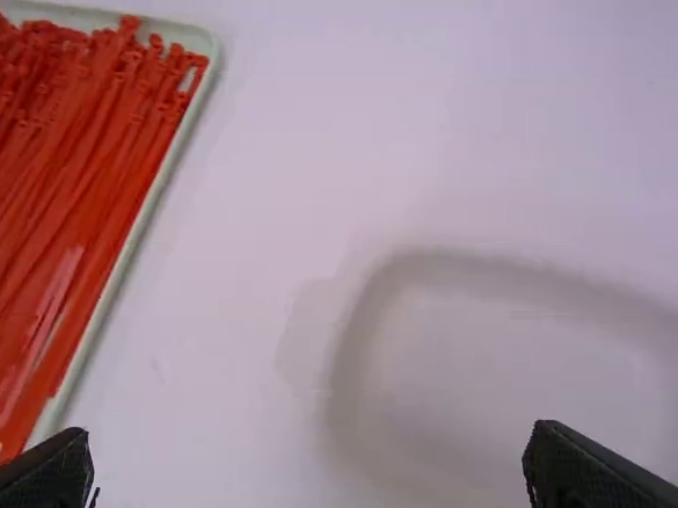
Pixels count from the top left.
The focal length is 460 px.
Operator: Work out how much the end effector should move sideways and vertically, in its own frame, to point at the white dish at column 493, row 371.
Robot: 101 millimeters right; 81 millimeters down
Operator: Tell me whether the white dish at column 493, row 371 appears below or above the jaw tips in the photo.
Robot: above
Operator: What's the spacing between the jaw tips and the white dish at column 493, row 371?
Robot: 187 millimeters
